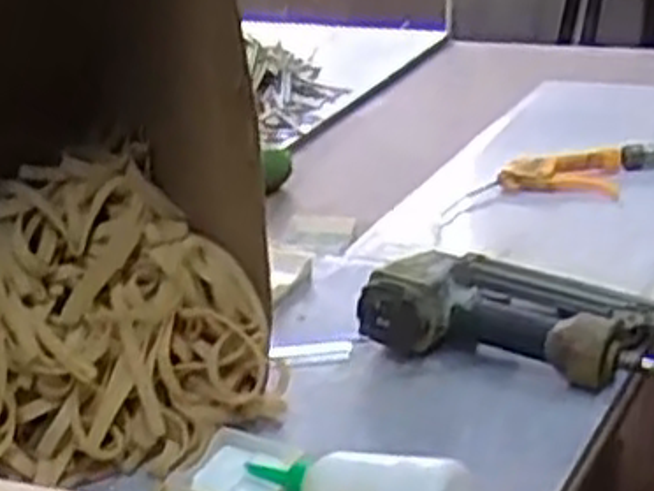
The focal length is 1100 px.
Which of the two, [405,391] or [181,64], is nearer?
[181,64]

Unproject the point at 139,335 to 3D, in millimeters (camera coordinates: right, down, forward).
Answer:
(-132, 63, 766)

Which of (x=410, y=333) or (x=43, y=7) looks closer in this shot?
(x=43, y=7)

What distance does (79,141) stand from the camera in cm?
88.6

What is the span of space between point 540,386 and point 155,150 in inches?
13.64

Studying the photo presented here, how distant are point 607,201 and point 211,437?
0.570 metres

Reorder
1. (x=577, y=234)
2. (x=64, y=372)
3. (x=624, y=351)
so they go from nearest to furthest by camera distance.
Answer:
(x=64, y=372)
(x=624, y=351)
(x=577, y=234)

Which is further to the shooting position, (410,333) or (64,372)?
(410,333)

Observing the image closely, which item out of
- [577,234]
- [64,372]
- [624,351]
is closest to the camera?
[64,372]

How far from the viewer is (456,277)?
0.895 metres

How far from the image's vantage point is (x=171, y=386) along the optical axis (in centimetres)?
77.9

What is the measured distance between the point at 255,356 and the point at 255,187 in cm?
12.6

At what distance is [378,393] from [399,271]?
10.0cm

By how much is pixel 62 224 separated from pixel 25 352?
0.101m

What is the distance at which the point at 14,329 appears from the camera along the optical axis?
2.421 ft

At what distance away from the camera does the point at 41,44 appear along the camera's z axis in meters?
0.818

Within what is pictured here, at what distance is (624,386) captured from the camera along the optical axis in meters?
0.822

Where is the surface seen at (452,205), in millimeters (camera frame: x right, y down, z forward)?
(129, -41, 1170)

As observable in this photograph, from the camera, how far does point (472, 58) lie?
164.2 centimetres

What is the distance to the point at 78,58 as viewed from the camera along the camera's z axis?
0.808 metres

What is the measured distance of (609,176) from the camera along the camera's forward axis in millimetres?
1203

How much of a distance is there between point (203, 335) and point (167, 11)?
23.1cm

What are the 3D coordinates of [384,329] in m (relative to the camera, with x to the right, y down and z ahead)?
(0.045, 0.067, 0.877)
